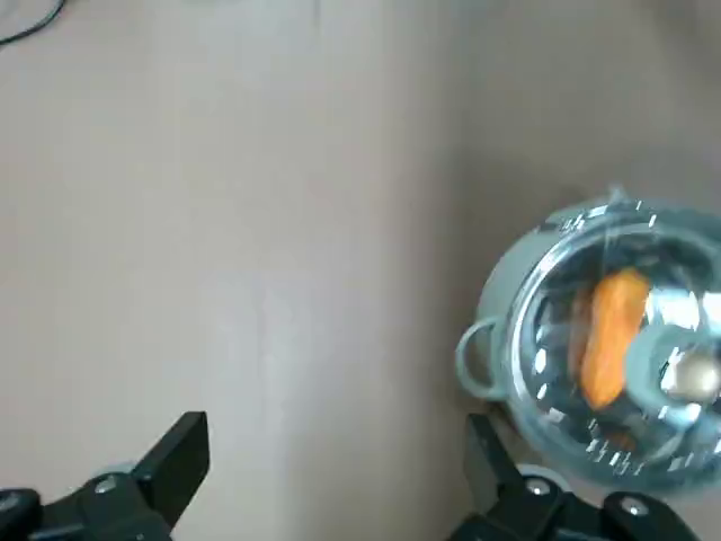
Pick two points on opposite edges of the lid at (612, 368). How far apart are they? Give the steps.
Actual size ≈ 23.3 cm
Opposite edges: (612, 205), (612, 484)
Apparent size = 484 − 205 = 279 px
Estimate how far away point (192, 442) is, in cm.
12.7
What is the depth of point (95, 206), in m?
0.529
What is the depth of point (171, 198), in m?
0.520
